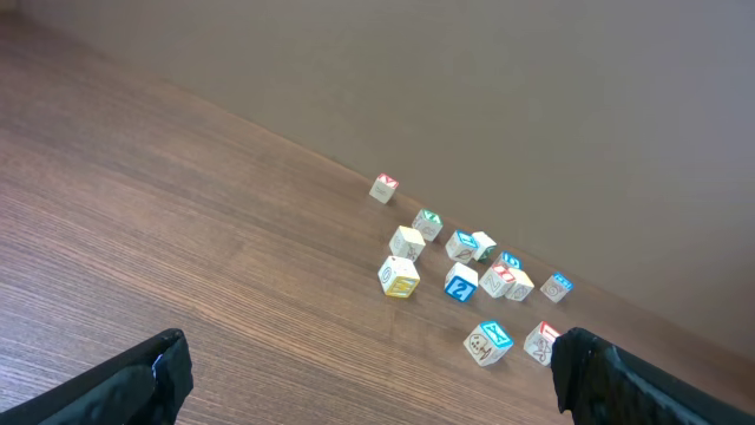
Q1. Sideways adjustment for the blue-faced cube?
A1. Right 10.8cm

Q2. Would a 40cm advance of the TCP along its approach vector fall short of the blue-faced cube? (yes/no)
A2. No

